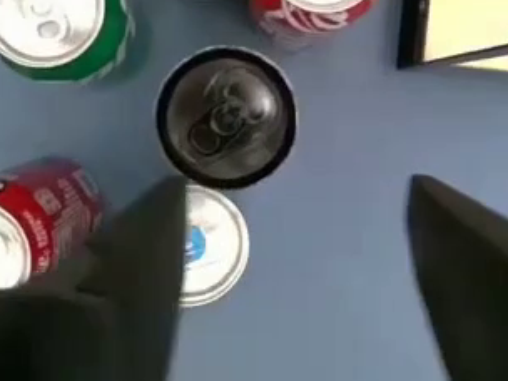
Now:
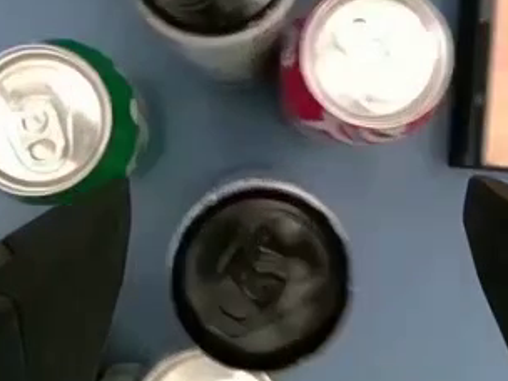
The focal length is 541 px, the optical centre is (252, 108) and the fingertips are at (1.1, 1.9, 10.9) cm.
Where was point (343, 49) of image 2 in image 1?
out of view
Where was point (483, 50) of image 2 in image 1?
out of view
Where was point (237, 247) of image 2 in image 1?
[208, 94]
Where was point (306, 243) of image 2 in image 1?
[263, 94]
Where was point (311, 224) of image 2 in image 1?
[268, 81]
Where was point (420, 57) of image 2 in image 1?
out of view
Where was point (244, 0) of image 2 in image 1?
out of view
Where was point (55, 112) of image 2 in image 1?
[58, 1]
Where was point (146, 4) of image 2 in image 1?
out of view
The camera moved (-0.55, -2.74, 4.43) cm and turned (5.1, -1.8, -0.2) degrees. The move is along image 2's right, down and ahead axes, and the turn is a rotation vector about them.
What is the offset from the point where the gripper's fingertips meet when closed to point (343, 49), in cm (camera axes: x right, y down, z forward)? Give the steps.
Match in image 1: out of view, so can't triangulate
Estimated depth ≈ 19.4 cm
Right of the camera = (x - centre x) · depth / focal length = (343 - 252) · 19.4 / 541 = 3.3 cm
Down from the camera = (y - centre y) · depth / focal length = (49 - 108) · 19.4 / 541 = -2.1 cm
From the fingertips = (right, down, depth) - fingertips = (3.3, -2.1, 19.4) - (1.1, 1.9, 10.9) = (2.2, -4.0, 8.5) cm
Would the fingertips close on that exact spot? no
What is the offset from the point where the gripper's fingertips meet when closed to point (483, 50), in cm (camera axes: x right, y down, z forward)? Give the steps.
Match in image 1: out of view, so can't triangulate
Estimated depth ≈ 28.6 cm
Right of the camera = (x - centre x) · depth / focal length = (483 - 252) · 28.6 / 541 = 12.2 cm
Down from the camera = (y - centre y) · depth / focal length = (50 - 108) · 28.6 / 541 = -3.1 cm
From the fingertips = (right, down, depth) - fingertips = (12.2, -3.1, 28.6) - (1.1, 1.9, 10.9) = (11.1, -5.0, 17.7) cm
Would the fingertips close on that exact spot? no
